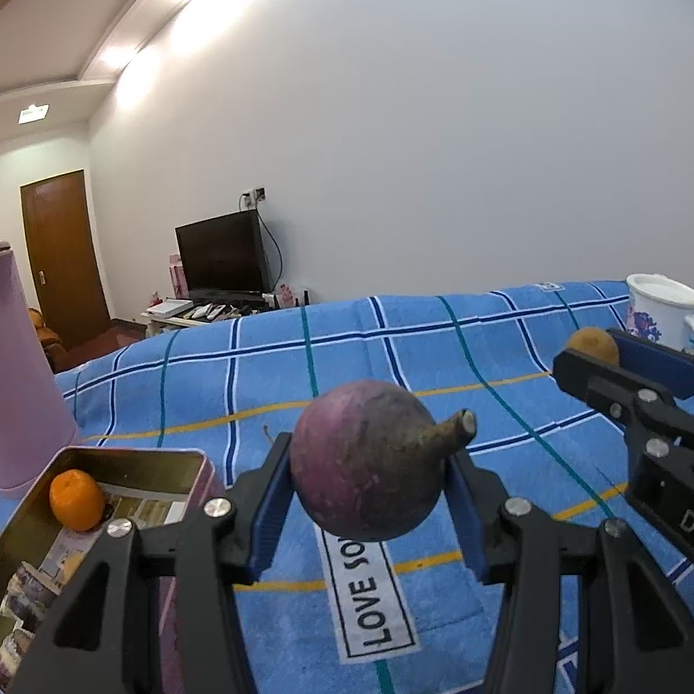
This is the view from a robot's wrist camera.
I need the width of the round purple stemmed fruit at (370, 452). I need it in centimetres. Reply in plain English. The real width of the round purple stemmed fruit at (370, 452) is roughly 4.6cm.
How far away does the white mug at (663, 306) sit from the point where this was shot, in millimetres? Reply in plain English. The white mug at (663, 306) sits 249mm from the camera.
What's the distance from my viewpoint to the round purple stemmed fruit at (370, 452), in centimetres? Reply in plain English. The range from the camera to the round purple stemmed fruit at (370, 452) is 8.6cm.
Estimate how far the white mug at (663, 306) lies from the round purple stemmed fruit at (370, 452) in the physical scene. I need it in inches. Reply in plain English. The round purple stemmed fruit at (370, 452) and the white mug at (663, 306) sit about 13.5in from each other.
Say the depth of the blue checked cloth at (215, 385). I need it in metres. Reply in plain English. The distance from the camera to the blue checked cloth at (215, 385) is 0.304m.
